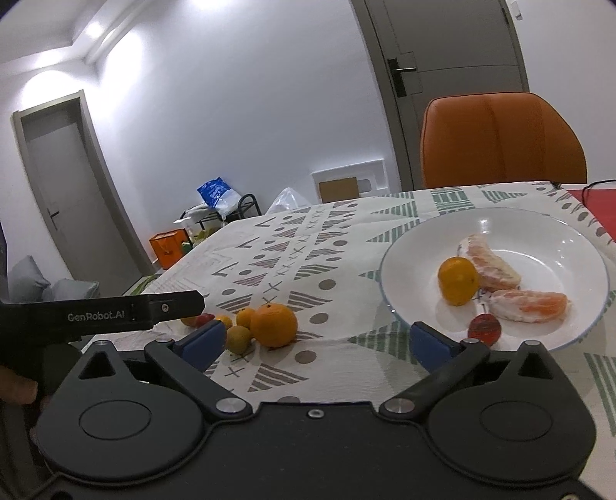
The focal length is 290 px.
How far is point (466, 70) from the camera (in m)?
1.15
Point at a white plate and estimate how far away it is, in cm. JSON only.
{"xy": [553, 257], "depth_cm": 20.2}
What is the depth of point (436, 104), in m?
0.61
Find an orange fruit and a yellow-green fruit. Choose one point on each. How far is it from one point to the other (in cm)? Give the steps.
Orange fruit: pixel (274, 322), depth ~ 23.5 cm
Yellow-green fruit: pixel (238, 335), depth ~ 24.6 cm
Offset in the image plane ~ 3.9 cm
Depth offset = 24.6 - 23.5 = 1.1 cm
Distance = sqrt(offset in the image plane**2 + depth offset**2) = sqrt(3.9**2 + 1.1**2) = 4.1 cm
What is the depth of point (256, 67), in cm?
148.0
